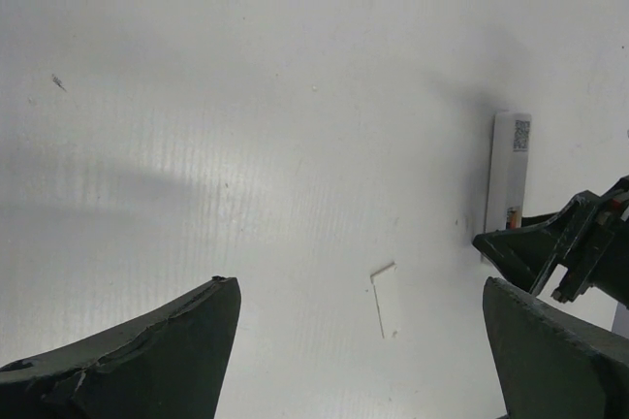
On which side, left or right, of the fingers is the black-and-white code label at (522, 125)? right
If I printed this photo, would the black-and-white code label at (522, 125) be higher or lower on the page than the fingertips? higher
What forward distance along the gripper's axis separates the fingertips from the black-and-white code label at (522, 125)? 24.9 centimetres
